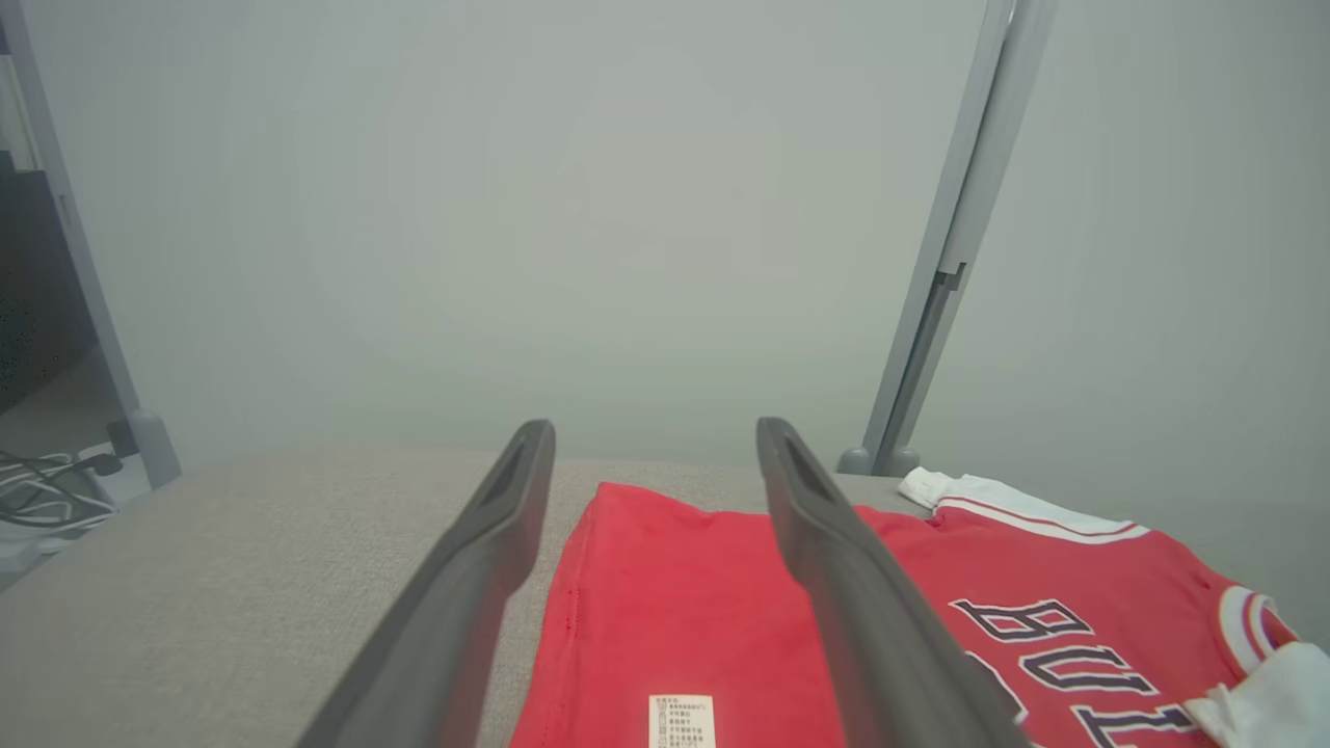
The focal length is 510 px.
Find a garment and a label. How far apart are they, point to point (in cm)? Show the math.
Garment: at (1083, 606), depth ≈ 28.2 cm
Label: at (681, 713), depth ≈ 21.2 cm
Offset across the image ≈ 23.3 cm
Depth offset = 28.2 - 21.2 = 7.0 cm
Total distance = √(offset across the image² + depth offset²) = √(23.3² + 7.0²) = 24.3 cm
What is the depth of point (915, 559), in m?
0.310
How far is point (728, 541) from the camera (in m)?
0.316
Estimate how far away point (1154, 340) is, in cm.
66.8
